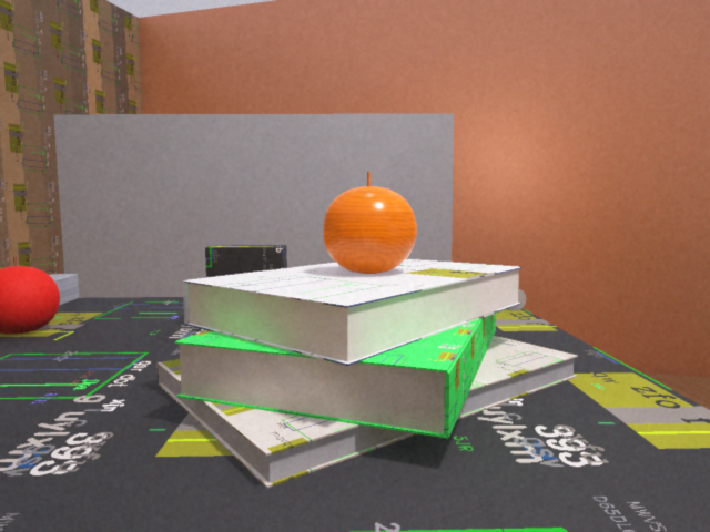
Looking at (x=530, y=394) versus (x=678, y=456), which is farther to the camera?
(x=530, y=394)

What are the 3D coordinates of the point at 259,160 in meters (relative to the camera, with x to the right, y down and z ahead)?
(-0.198, -0.219, 1.049)

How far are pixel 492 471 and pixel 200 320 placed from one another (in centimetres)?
18.8

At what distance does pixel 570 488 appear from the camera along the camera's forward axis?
217 mm

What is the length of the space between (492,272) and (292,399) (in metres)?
0.171

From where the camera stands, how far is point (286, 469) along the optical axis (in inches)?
8.88

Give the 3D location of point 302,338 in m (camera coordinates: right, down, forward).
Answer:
(-0.027, 0.037, 0.256)

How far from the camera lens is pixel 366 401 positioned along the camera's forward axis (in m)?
0.245

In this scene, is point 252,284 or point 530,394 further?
point 530,394

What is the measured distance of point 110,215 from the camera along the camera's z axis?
3.459 ft

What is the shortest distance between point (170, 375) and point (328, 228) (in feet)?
0.464

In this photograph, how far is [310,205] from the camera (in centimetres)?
106.1

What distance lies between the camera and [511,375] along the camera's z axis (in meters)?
0.318

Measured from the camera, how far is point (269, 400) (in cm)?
26.5

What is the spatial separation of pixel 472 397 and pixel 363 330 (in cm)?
9.5

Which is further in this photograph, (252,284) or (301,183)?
(301,183)

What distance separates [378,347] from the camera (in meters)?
0.255
